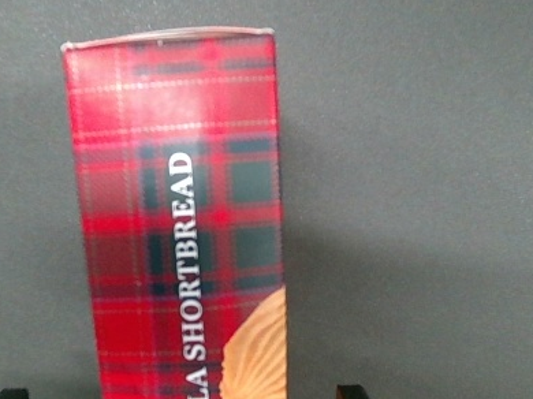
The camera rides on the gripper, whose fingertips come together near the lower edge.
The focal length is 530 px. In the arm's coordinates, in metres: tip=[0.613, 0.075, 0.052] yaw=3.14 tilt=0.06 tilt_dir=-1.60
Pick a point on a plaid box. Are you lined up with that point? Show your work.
Plaid box: at (186, 268)
Where the gripper would land: (179, 389)
Gap right in the picture: about 0.006 m
Gap up in the picture: about 0.048 m
Picture right, in the arm's axes = (cos(yaw), sin(yaw)) = (cos(3.14), sin(3.14)) = (-1.000, 0.002)
Picture up, in the arm's axes = (-sin(yaw), cos(yaw)) = (-0.002, -1.000)
Move = gap right * picture right + gap up * picture up = 0.006 * (-1.000, 0.002) + 0.048 * (-0.002, -1.000) = (-0.006, -0.048) m
Target = tip + move = (0.613, 0.075) + (-0.006, -0.048) = (0.607, 0.027) m
Length of the move = sqrt((-0.006)^2 + (-0.048)^2) = 0.048 m
Lined up (within 0.02 m)? 0.048 >= 0.02, so no
